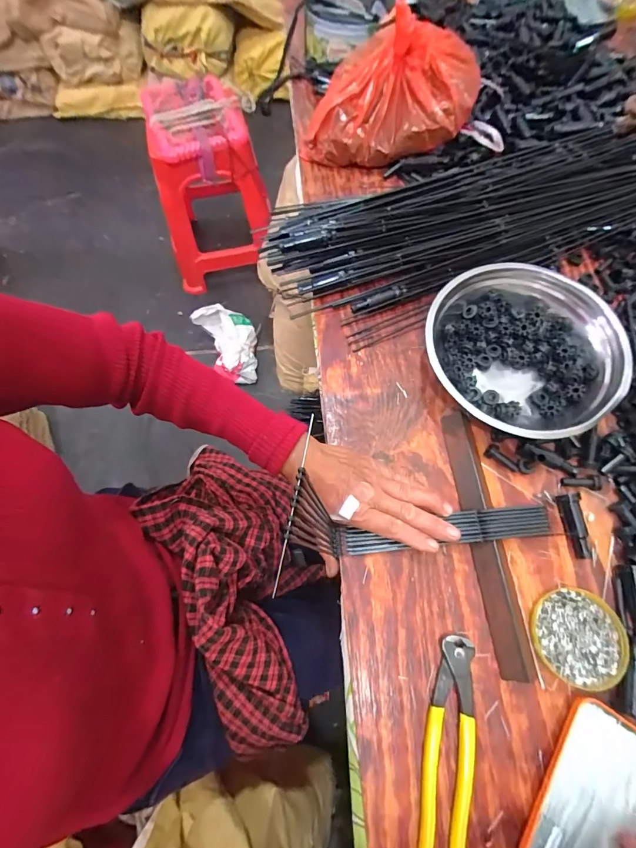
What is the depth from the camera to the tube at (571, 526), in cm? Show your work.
Edge pixels: (566, 493), (582, 559)
Physical size parallel to the image plane: about 7.1 cm
Apparent size = sqrt((582 - 566)^2 + (559 - 493)^2) = 68 px
Focal length: about 380 px
Depth = focal length * physical size / apparent size = 380 * 7.1 / 68 = 39.7 cm
